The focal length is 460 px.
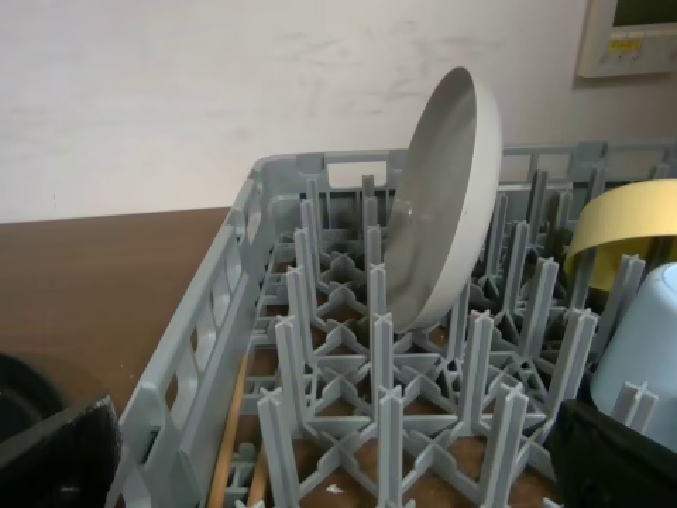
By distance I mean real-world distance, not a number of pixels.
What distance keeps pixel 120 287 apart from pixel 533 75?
54.2cm

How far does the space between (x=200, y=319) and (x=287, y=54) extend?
0.388 m

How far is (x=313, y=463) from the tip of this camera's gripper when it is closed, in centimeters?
20.1

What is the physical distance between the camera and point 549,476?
0.252 meters

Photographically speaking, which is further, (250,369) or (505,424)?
(250,369)

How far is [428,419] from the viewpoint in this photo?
0.281 m

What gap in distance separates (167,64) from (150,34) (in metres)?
0.035

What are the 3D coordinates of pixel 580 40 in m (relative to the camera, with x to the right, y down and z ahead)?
(0.293, -0.259, 0.553)

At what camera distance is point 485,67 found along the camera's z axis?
22.12 inches

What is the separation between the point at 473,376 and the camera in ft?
0.865

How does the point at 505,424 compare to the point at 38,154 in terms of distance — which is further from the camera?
the point at 38,154

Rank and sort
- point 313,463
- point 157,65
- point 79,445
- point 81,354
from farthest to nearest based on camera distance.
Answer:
point 157,65 → point 81,354 → point 313,463 → point 79,445

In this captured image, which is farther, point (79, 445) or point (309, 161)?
point (309, 161)

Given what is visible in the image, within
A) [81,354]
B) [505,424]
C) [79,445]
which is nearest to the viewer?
[79,445]

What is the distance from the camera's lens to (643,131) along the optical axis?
61.3cm

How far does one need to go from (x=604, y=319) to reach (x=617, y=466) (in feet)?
0.907

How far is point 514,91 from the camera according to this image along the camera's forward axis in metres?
0.577

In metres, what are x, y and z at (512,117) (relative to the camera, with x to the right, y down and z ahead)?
(0.226, -0.176, 0.593)

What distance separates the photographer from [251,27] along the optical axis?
1.717 feet

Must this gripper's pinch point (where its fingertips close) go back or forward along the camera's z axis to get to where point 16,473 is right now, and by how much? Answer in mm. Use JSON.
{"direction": "back", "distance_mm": 30}

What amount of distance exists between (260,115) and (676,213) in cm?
44.6

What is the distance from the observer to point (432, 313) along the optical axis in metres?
0.272

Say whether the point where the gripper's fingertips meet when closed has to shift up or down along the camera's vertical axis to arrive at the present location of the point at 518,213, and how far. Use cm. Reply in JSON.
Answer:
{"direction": "up", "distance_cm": 7.3}

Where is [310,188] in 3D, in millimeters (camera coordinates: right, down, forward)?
(-28, -68, 473)

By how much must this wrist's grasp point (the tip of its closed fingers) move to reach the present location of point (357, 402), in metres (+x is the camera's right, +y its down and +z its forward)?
(0.014, 0.062, 0.204)

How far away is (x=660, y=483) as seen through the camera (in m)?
0.065

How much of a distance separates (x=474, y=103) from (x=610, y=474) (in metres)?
0.231
